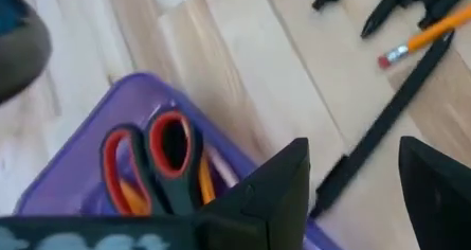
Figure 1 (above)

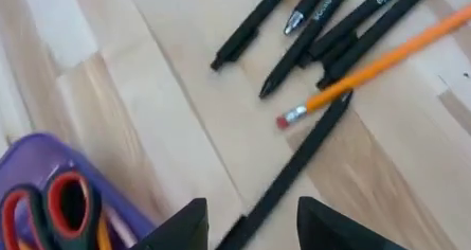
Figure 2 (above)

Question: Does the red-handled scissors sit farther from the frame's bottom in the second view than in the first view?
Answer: no

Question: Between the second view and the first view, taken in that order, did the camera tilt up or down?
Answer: down

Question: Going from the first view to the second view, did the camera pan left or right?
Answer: right

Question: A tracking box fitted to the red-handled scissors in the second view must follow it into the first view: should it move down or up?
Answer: up

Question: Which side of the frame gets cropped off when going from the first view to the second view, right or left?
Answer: left

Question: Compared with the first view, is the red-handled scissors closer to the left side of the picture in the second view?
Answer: yes

